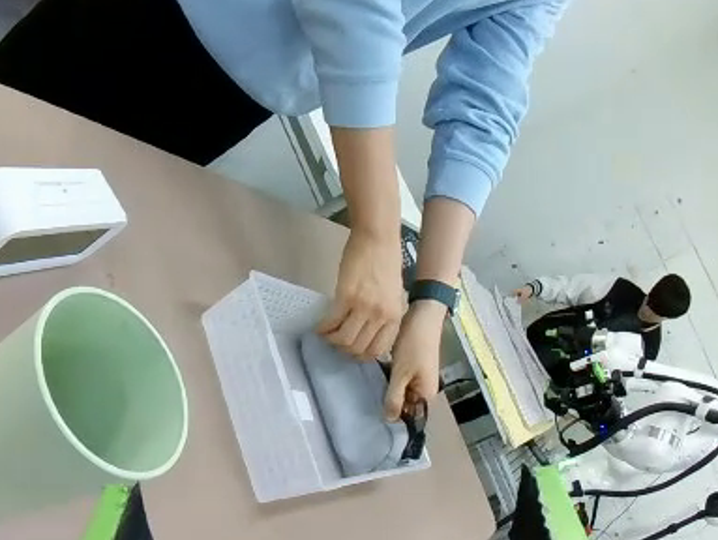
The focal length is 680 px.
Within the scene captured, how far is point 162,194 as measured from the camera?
0.689 metres

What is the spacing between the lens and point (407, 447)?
755 millimetres

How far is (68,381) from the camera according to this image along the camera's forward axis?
0.321 meters

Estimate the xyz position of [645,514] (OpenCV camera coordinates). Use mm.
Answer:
(1206, 991, 2525)

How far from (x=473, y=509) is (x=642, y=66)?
107.90 inches

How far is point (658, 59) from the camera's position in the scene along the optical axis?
121.07 inches

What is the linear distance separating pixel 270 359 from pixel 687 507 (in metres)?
2.522

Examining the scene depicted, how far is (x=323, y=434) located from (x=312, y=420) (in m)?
0.023

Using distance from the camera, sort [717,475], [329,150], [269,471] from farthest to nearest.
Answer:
[717,475], [329,150], [269,471]

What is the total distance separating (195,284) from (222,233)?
0.385 ft

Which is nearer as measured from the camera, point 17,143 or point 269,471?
point 17,143

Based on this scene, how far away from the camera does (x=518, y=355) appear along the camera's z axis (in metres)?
2.431

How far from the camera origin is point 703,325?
286.9 centimetres

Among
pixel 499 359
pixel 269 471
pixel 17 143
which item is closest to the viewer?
pixel 17 143

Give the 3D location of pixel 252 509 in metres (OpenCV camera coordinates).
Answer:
(-0.092, 0.212, 0.571)

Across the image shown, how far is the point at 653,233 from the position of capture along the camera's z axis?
9.932 ft

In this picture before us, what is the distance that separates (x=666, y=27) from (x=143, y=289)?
308.4cm

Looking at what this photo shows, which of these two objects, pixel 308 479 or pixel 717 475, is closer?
pixel 308 479

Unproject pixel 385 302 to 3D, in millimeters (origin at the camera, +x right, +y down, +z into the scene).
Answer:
(27, 34, 703)

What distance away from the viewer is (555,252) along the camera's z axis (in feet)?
10.615

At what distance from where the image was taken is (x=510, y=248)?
333.1cm

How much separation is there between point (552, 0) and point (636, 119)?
8.316ft

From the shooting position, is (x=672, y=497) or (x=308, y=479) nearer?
(x=308, y=479)
